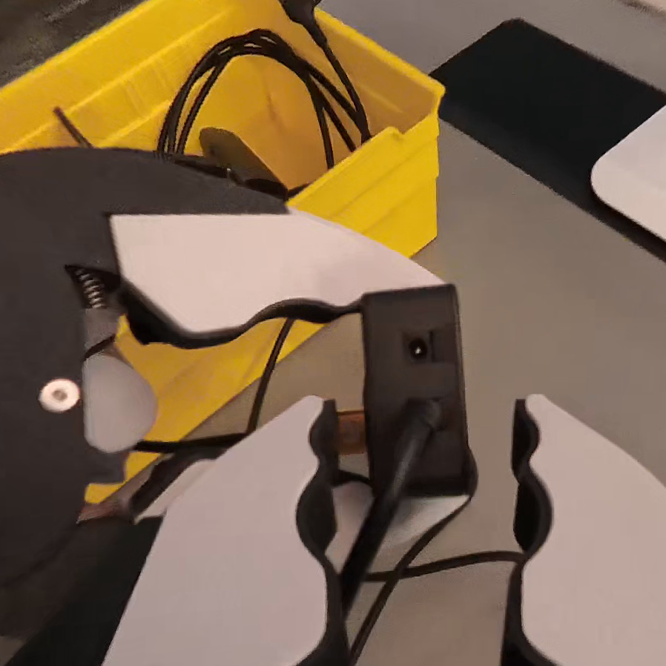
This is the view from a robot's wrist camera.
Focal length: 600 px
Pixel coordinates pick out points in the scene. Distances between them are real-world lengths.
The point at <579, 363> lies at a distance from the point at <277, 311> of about 226 mm.
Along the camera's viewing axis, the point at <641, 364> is 311 mm out.
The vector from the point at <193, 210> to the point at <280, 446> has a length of 63 mm.
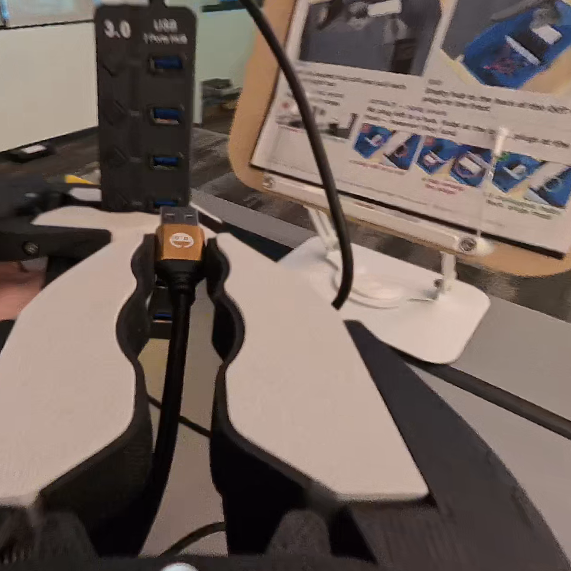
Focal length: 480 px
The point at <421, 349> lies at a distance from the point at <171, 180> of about 359 mm.
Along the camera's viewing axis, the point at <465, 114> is 423 mm out.
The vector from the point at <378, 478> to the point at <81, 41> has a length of 3628 mm.
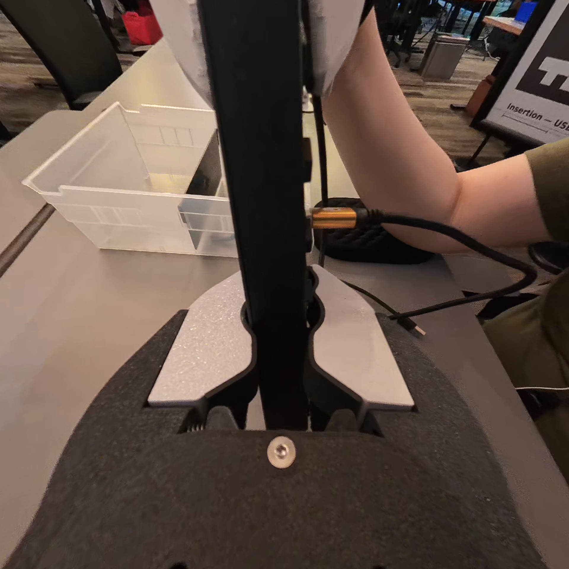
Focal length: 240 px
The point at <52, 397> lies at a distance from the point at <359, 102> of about 378 mm.
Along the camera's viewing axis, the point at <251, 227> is 67 mm out.
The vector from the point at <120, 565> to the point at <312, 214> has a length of 88 mm.
